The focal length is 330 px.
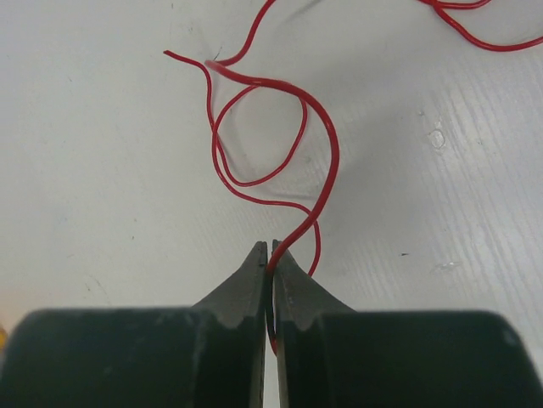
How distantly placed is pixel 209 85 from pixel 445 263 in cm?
18.8

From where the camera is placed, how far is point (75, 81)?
26.4 centimetres

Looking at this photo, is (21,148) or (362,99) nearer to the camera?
(362,99)

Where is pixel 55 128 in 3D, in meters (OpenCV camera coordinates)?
(-0.188, -0.069, 0.284)

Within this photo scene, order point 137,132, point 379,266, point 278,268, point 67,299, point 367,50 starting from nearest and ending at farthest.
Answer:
1. point 278,268
2. point 367,50
3. point 379,266
4. point 137,132
5. point 67,299

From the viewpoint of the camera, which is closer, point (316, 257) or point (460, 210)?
point (460, 210)

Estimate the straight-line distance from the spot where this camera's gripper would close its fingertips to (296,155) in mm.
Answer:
84

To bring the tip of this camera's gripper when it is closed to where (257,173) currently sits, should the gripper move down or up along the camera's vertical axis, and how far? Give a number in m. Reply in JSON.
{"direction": "up", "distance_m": 0.041}

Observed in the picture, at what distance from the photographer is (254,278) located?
9.9cm

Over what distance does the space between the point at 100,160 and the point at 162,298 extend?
12.8 cm

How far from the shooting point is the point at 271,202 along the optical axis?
228 mm

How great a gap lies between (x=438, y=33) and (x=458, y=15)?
1.1cm

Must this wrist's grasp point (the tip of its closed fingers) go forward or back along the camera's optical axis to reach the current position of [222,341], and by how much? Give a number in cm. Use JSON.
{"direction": "back", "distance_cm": 10.9}

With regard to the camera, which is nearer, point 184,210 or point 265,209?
point 265,209

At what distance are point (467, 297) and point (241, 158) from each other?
0.166 metres

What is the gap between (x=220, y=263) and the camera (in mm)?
255

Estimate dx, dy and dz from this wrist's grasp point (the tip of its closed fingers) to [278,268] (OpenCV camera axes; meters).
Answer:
(0.003, 0.002, -0.041)

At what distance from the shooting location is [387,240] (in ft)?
0.676

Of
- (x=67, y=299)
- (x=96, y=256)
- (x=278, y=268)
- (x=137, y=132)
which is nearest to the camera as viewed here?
(x=278, y=268)

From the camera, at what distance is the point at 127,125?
25.6 cm

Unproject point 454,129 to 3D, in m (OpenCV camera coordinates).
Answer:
(0.099, -0.043, 0.180)

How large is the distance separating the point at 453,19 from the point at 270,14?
102 mm

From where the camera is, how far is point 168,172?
9.93 inches

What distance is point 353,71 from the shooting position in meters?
0.191

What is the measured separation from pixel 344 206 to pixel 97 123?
0.675 feet

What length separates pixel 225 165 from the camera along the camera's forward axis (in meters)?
0.234

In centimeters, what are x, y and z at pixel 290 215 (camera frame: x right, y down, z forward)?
(1.2, 0.5, 22.5)
